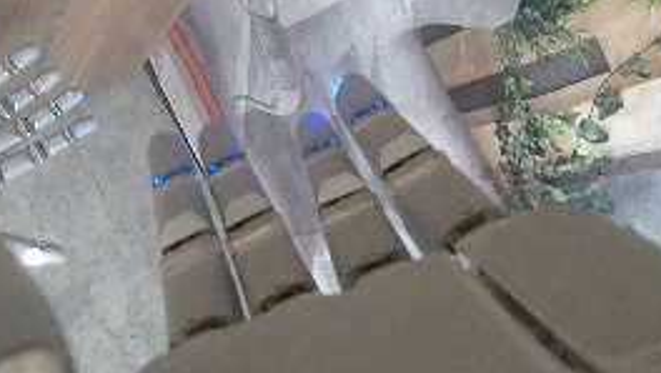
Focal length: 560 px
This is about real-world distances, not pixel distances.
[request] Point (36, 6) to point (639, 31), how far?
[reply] approx. 21.5 inches
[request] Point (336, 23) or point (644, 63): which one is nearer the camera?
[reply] point (644, 63)
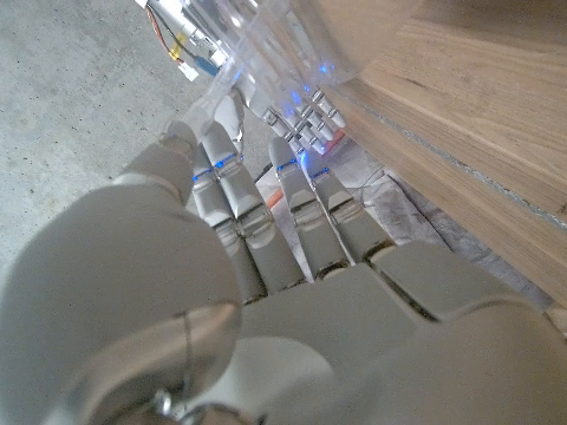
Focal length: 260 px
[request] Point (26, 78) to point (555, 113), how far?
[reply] approx. 35.9 inches
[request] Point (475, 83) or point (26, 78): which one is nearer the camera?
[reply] point (475, 83)
